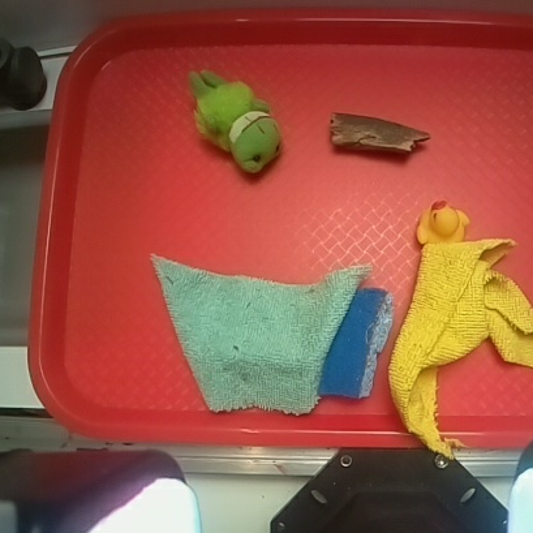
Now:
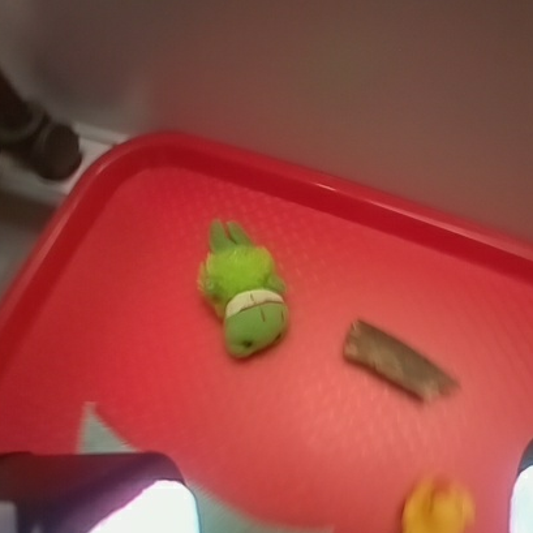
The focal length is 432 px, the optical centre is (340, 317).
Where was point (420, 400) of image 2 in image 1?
[402, 157]
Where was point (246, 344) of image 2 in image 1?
[256, 159]
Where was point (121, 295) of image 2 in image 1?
[137, 167]
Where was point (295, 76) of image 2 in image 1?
out of view
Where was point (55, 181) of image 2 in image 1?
[31, 107]
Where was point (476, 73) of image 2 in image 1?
out of view
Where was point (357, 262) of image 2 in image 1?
[316, 72]
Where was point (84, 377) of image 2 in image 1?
[136, 238]
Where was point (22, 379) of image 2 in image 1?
[87, 261]
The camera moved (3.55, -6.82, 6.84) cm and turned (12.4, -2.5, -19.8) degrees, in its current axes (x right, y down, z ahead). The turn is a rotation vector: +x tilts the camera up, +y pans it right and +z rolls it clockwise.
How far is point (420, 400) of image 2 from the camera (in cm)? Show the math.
In image 1: (402, 157)
Lens distortion: small
With the camera's turn undone = (402, 157) rotated by (-12.4, 2.5, 19.8) degrees = (451, 286)
Shift in y = 286 - 400 = -114 px
Pixels from centre = 286 - 317 = -31 px
Depth = (focal length * move down - pixels from centre * move ahead) / shift = (432 * (-6.82) - (-31) * 6.84) / (-114) = (-2946.24 - (-212.04)) / (-114) = -2734.2 / (-114) = 24.0 cm
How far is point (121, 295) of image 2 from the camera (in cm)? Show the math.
In image 1: (137, 167)
Lens distortion: too large to triangulate
Depth by eye: about 26.1 cm
